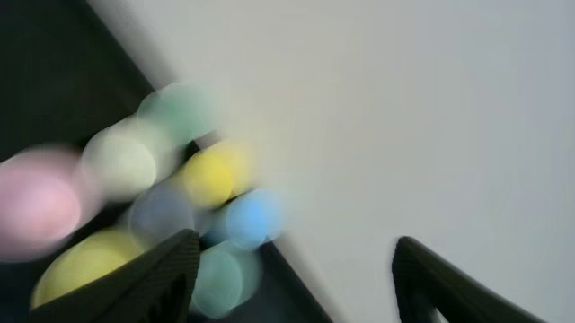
Operator: Relative to the camera, is point (242, 227) farther off than point (407, 67)?
a. Yes
b. No
Robot: a
Operator: Using depth, how far is point (242, 227) from point (407, 67)?
a. 168 millimeters
b. 443 millimeters
c. 273 millimeters
Robot: c
Operator: Depth of point (464, 179) from the viewer?
a. 227 millimeters
b. 347 millimeters
Robot: b
Operator: depth from camera for point (522, 15)
a. 160 millimeters
b. 315 millimeters
Robot: b
Operator: Can you see whether point (178, 213) or point (433, 261) is farther from the camera?
a. point (178, 213)
b. point (433, 261)
Robot: a
Operator: At what distance from the camera does point (517, 54) appear?
a. 559 millimeters
b. 321 millimeters
Robot: b
